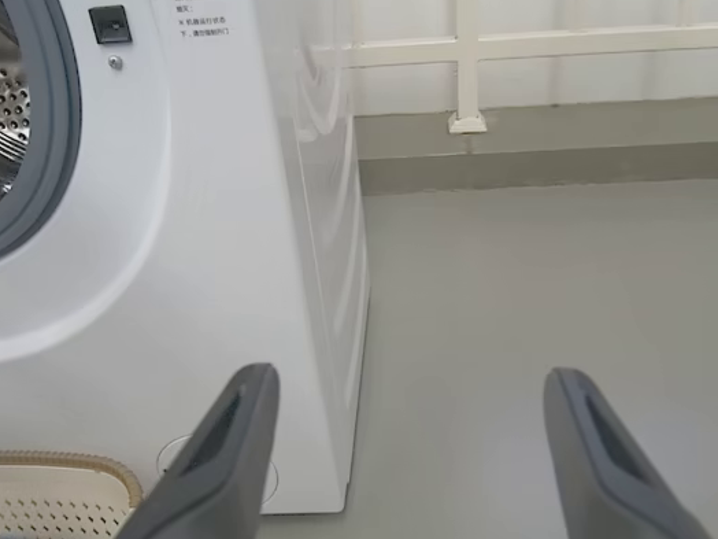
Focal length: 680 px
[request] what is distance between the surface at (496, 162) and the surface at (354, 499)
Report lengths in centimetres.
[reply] 71.8
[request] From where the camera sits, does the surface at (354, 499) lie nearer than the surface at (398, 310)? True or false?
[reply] true
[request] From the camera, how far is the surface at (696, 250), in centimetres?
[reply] 97.5
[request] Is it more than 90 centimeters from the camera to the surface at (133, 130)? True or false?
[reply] false
